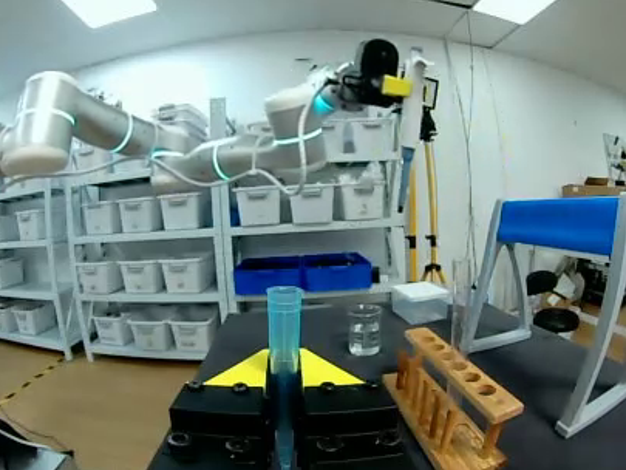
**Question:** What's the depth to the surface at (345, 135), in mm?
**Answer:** About 2038 millimeters

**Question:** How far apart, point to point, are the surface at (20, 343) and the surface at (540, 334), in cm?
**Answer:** About 357.3 centimeters

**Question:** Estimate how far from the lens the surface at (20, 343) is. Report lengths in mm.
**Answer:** About 1984 millimeters

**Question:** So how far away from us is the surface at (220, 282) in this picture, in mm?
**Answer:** About 1978 millimeters

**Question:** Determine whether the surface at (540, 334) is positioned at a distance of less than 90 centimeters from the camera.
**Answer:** Yes

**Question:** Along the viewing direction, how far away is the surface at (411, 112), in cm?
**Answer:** About 38.3 centimeters

